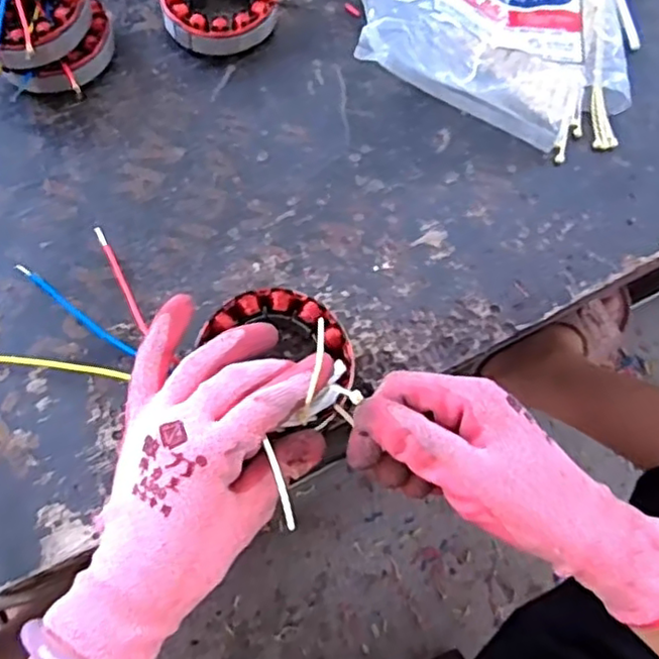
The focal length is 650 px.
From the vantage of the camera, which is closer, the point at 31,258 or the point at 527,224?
the point at 31,258

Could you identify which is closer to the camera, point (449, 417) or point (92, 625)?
point (92, 625)

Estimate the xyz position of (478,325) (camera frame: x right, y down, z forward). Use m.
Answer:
(0.087, -0.005, 0.415)

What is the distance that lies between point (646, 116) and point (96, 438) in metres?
0.44

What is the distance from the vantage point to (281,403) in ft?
1.03

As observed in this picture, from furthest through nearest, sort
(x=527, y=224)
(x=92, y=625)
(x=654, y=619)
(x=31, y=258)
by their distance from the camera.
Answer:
(x=527, y=224) → (x=31, y=258) → (x=654, y=619) → (x=92, y=625)

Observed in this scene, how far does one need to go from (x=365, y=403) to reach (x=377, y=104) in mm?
251

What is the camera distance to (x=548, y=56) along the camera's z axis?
471mm

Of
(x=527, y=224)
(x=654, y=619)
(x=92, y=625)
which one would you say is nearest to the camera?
(x=92, y=625)

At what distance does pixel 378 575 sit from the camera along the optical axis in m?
0.91

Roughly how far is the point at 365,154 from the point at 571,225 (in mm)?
142

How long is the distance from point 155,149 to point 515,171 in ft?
0.82

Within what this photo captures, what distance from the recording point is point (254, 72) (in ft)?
1.54

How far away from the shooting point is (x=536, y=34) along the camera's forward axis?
476 millimetres

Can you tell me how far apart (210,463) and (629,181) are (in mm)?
345

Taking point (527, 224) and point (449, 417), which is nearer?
point (449, 417)

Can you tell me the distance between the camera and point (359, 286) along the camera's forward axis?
0.42 m

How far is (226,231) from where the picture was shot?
41.9 centimetres

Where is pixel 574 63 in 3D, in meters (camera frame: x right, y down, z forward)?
(0.169, -0.190, 0.468)

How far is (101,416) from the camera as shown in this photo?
1.220 feet

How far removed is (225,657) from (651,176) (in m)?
0.73

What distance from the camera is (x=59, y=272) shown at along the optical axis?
390 millimetres

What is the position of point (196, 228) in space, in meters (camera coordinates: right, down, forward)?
(-0.090, -0.068, 0.418)
